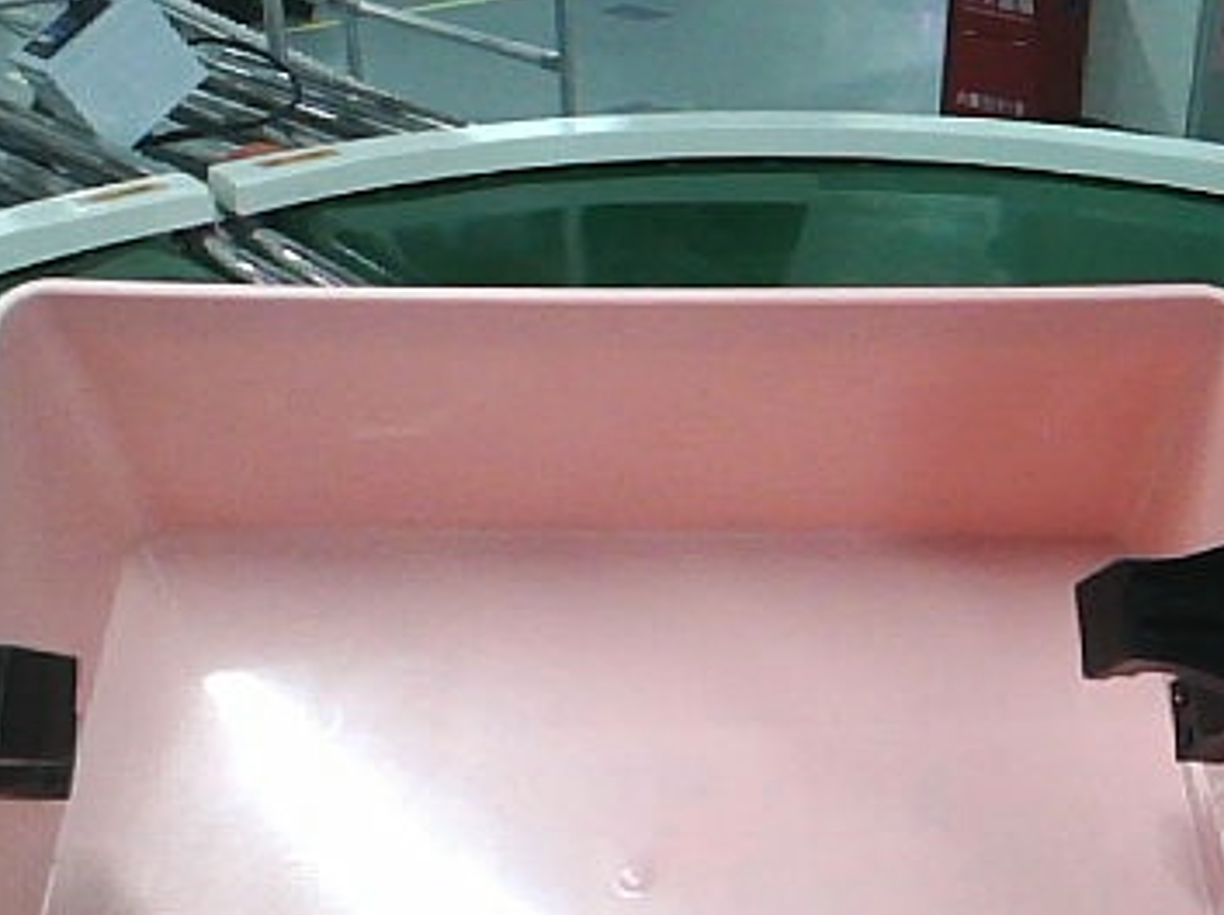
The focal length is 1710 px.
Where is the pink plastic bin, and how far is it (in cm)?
(584, 798), 45.6 cm
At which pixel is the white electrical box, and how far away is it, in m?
(105, 53), 1.969 m
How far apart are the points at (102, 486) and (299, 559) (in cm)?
5.8
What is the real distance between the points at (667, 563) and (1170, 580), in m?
0.204
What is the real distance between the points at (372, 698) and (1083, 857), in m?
0.198
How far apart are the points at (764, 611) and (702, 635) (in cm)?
2.0
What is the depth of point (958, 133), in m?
1.745
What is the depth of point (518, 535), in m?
0.505
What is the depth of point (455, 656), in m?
0.481
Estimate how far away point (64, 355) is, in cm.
44.1
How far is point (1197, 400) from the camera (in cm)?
46.4
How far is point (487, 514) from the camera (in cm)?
50.2
